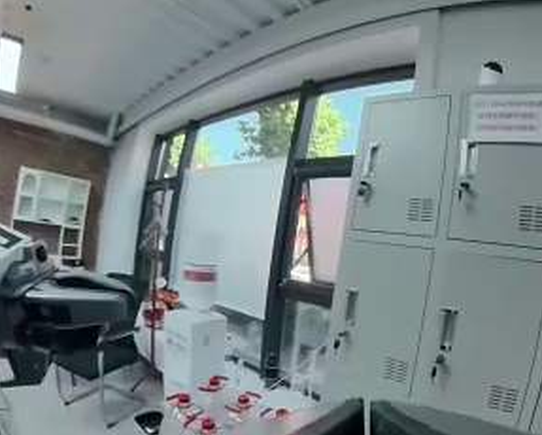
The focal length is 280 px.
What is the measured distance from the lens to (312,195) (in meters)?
2.134

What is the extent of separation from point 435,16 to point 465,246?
1476 mm

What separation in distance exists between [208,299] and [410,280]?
148.0 cm

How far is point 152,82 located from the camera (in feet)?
11.501

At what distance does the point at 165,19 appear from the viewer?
7.579ft

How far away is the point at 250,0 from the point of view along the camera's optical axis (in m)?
1.964

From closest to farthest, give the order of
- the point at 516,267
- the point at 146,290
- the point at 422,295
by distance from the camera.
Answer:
the point at 516,267 → the point at 422,295 → the point at 146,290

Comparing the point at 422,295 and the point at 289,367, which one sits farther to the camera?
the point at 289,367

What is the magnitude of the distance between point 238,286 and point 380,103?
1.980 meters

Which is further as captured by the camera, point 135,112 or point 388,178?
point 135,112

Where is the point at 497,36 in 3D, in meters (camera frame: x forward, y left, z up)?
(1.033, -1.047, 0.980)

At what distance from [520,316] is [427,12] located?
5.625 feet

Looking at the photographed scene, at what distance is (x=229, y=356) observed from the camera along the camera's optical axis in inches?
89.29

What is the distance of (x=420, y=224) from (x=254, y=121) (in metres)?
2.429

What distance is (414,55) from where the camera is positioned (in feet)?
5.312

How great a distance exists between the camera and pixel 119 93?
153.22 inches

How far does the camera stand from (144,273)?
3946 mm

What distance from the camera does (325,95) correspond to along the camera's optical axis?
2233mm

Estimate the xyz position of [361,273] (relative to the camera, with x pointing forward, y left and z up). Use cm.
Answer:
(80.4, -26.4, -16.5)

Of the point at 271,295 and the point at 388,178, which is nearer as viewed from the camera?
the point at 388,178

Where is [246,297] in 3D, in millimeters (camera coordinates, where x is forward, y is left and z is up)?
(2387, 222, -662)

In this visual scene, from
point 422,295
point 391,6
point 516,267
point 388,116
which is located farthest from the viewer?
point 391,6

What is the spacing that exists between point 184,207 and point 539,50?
3436mm
